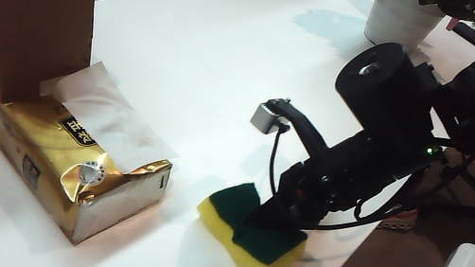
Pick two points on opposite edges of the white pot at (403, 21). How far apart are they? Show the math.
Actual span ~ 12.8 cm
Edge pixels: (373, 5), (426, 36)
Span in pixels = sqrt((426 - 373)**2 + (36 - 5)**2) = 61 px
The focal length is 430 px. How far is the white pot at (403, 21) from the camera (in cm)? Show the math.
Distance = focal length * actual span / span in pixels = 430 * 12.8 / 61 = 90.2 cm
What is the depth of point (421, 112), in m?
0.34
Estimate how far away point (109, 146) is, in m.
0.39
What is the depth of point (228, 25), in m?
0.78
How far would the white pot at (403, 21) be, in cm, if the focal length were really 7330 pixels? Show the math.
Distance = focal length * actual span / span in pixels = 7330 * 12.8 / 61 = 1538.1 cm
